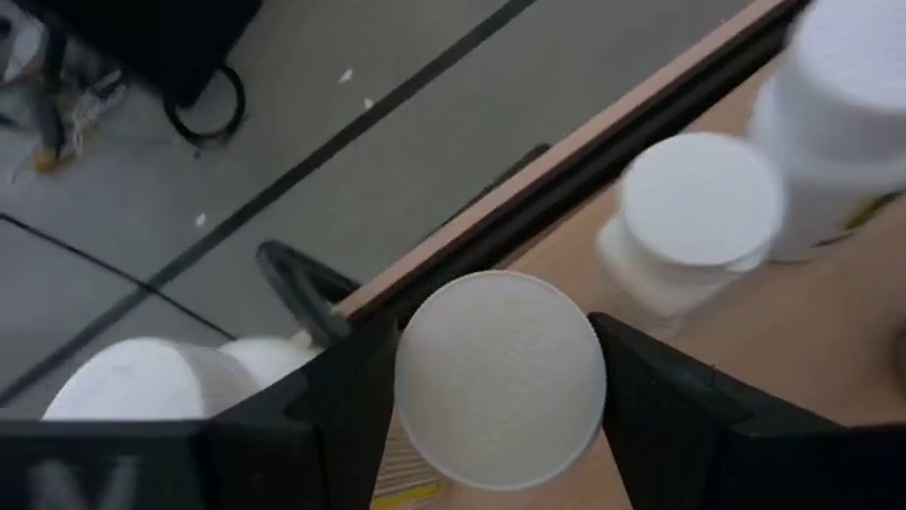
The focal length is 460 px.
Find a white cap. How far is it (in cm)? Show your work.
Position in the image: (499, 371)
Edge pixels: (395, 381), (605, 381)
Size in the image = 605 - 395 = 210 px
Physical size ≈ 4.3 cm
Depth = focal length · physical size / size in the image = 460 · 4.3 / 210 = 9.4 cm
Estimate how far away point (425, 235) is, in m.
1.255
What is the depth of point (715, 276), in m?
0.119
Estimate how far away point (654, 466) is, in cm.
7.7
